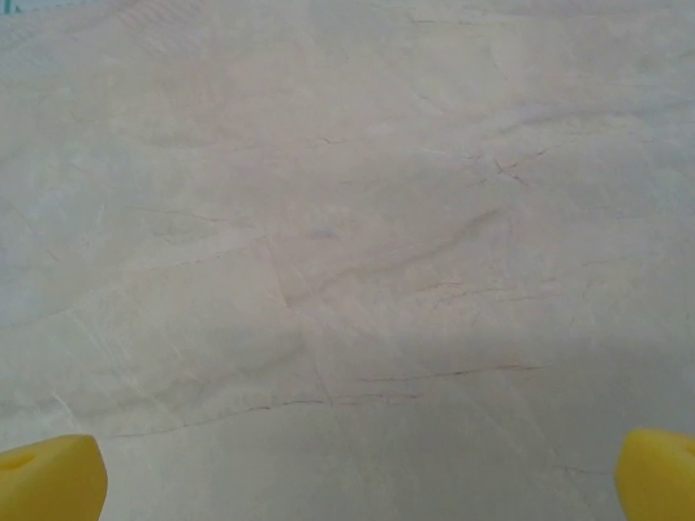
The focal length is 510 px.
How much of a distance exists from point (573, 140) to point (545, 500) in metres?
0.15

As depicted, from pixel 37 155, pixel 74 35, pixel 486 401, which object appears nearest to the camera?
pixel 486 401

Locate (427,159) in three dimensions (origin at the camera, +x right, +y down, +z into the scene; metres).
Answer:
(0.037, -0.046, 0.236)

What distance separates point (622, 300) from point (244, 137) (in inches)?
7.71

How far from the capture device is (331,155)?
0.25 m

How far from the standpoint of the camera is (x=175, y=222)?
244 millimetres

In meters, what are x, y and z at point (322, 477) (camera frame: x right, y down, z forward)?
(-0.008, 0.069, 0.162)

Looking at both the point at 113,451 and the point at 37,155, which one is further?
the point at 37,155

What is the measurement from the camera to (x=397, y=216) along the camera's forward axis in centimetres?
22.0

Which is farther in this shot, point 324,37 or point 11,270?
point 324,37

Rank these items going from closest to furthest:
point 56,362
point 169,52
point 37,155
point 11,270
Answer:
point 56,362 → point 11,270 → point 37,155 → point 169,52

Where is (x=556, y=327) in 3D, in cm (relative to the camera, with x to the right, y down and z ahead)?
(7.3, 2.3, 17.6)

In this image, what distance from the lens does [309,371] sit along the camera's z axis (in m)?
0.18

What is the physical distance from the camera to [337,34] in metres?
0.32

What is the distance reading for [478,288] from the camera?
19.2 cm

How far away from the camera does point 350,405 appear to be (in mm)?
174

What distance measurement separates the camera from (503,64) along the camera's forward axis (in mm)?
268

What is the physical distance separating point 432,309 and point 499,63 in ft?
0.50

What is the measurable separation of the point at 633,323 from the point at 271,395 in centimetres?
12.7

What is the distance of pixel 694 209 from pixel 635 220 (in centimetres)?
2.2

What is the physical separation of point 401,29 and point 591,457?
25.5 centimetres

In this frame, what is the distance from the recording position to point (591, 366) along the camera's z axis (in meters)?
0.17

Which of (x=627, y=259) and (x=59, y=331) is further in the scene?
(x=59, y=331)
